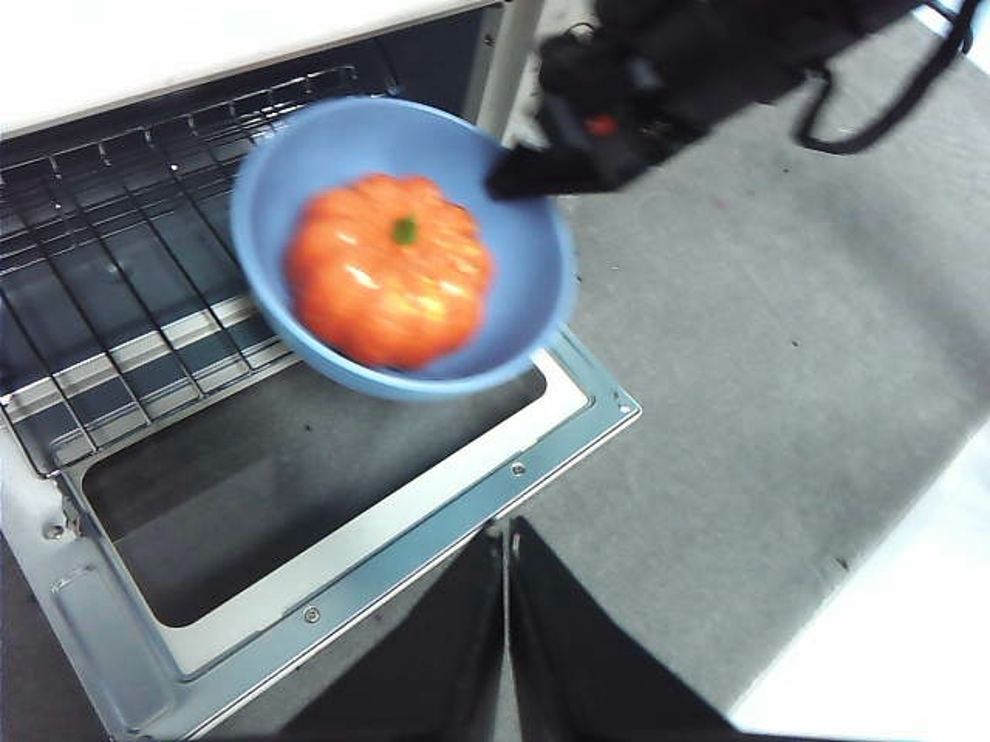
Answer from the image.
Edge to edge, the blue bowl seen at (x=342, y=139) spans 143 millimeters.
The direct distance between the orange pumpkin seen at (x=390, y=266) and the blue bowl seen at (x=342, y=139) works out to 73 millimeters.
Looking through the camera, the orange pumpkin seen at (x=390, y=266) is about 297 millimeters away.
